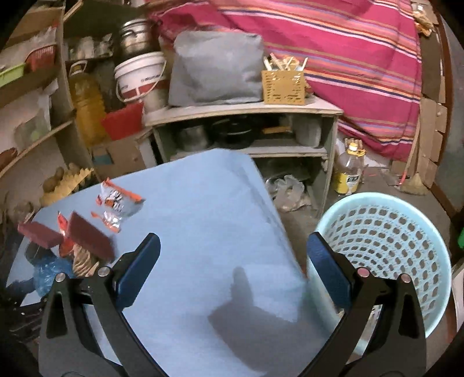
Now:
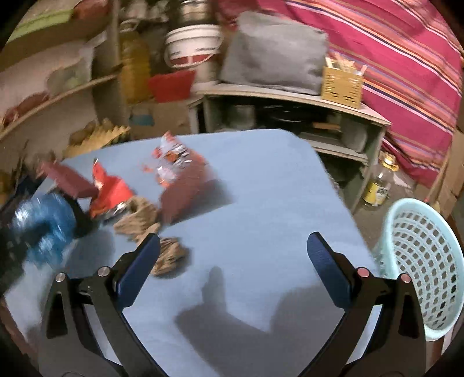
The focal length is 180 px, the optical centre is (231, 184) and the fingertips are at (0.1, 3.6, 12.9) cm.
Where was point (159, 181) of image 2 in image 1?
[106, 224]
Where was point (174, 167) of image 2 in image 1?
[114, 210]
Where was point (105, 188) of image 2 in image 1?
[68, 234]
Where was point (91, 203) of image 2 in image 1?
[59, 248]
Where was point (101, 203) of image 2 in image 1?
[67, 247]
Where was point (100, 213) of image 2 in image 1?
[68, 254]
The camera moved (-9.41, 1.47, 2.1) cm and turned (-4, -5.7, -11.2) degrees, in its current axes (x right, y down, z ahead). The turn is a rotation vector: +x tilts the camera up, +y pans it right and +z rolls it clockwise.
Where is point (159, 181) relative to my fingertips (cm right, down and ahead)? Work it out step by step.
Match in image 1: (106, 224)
Lens distortion: too large to triangulate
Depth ≈ 26.1 cm
Right of the camera ≈ -11.0 cm
Down from the camera ≈ -0.5 cm
Offset = (right, down, depth) - fingertips = (-11.0, -0.5, 26.1) - (0.1, 3.6, 12.9) = (-11.1, -4.1, 13.2) cm
Is that point where the fingertips would close? no
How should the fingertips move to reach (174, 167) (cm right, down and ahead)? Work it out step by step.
Match in image 1: (114, 210)
Lens distortion: too large to triangulate
Depth ≈ 26.4 cm
Right of the camera ≈ -8.7 cm
Down from the camera ≈ -2.7 cm
Offset = (right, down, depth) - fingertips = (-8.7, -2.7, 26.4) - (0.1, 3.6, 12.9) = (-8.8, -6.3, 13.5) cm
Is that point where the fingertips would close? no
